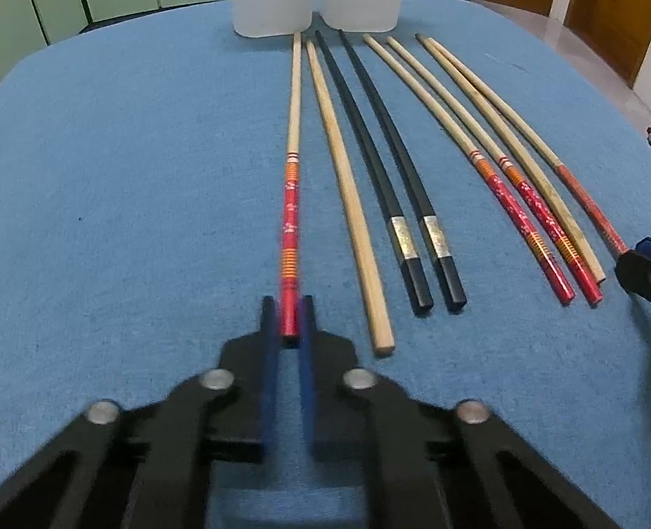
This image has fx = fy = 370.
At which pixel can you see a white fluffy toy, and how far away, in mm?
I don't see the white fluffy toy anywhere in the frame.

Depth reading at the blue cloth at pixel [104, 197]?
About 156 mm.

